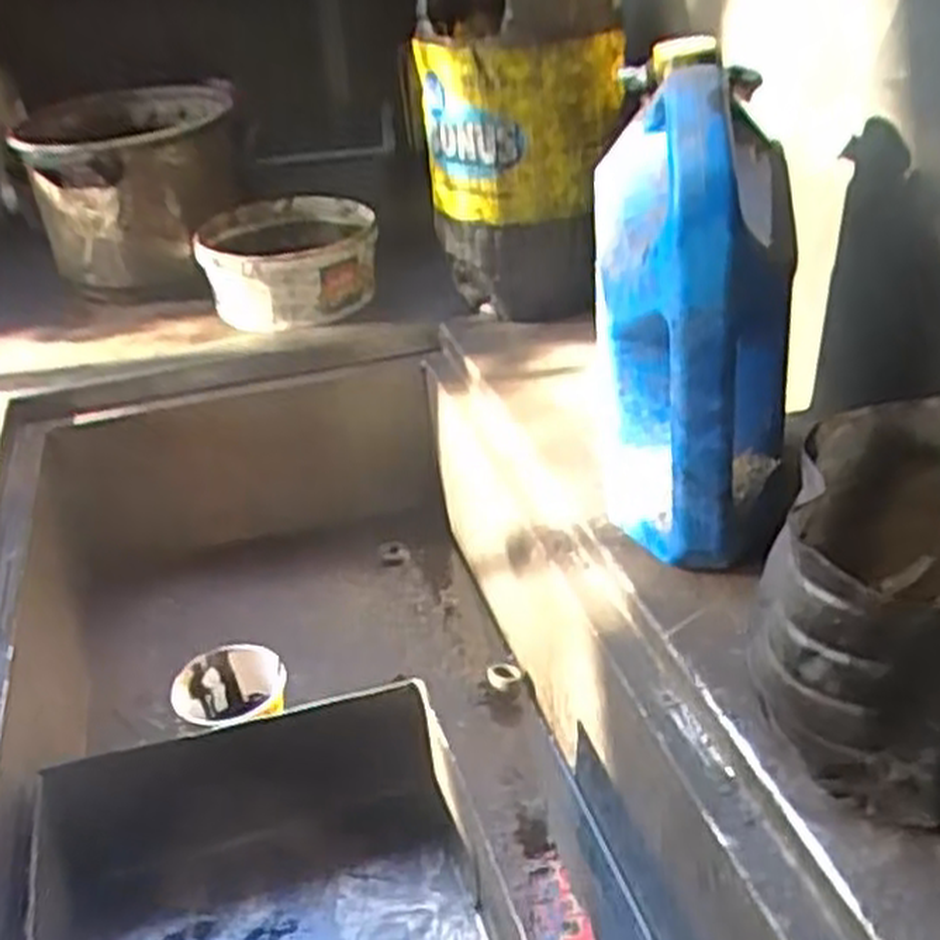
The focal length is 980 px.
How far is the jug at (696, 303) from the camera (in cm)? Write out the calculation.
Opposite edges: (696, 34), (696, 568)
Actual span ≈ 34.3 cm
Span in pixels = 568 - 34 = 534 px
Distance = focal length × actual span / span in pixels = 980 × 34.3 / 534 = 62.9 cm
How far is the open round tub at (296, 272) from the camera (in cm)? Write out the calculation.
Opposite edges: (193, 256), (376, 256)
Actual span ≈ 20.3 cm
Span in pixels = 376 - 193 = 183 px
Distance = focal length × actual span / span in pixels = 980 × 20.3 / 183 = 108.7 cm
